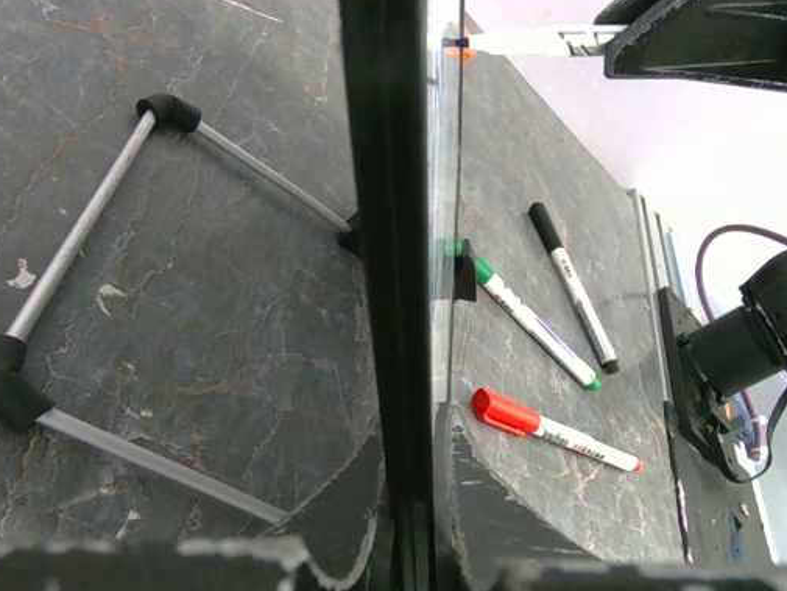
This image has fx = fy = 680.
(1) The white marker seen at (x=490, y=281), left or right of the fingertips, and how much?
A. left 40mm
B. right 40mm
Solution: B. right 40mm
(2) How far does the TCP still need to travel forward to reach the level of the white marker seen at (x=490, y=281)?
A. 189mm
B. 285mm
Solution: A. 189mm
